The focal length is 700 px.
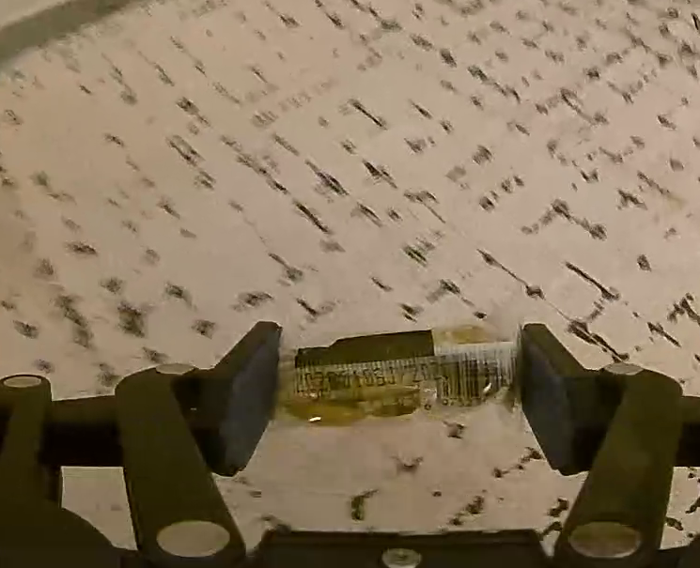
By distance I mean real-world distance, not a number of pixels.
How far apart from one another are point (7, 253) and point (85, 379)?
0.08 metres

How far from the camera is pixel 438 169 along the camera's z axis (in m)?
0.29

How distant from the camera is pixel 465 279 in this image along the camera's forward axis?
255 millimetres

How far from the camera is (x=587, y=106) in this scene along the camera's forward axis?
12.18 inches

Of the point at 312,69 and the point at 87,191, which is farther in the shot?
the point at 312,69

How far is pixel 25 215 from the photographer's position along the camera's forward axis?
0.29 meters

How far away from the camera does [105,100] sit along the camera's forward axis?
339mm

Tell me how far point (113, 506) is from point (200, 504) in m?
0.15

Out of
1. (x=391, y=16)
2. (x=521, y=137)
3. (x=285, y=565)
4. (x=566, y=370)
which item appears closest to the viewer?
(x=285, y=565)

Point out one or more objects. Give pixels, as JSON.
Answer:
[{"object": "small clear-wrapped snack", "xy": [406, 376]}]

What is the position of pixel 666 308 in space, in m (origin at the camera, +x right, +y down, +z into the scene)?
(0.114, 0.012, 0.237)

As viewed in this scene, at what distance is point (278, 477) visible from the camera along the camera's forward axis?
211 mm

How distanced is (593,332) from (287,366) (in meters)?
0.14

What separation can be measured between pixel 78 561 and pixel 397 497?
157 millimetres

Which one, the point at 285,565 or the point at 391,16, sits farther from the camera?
the point at 391,16

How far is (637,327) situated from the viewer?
233 mm

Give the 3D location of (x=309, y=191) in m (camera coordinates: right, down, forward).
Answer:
(-0.017, -0.038, 0.288)

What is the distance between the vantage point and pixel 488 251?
0.26m
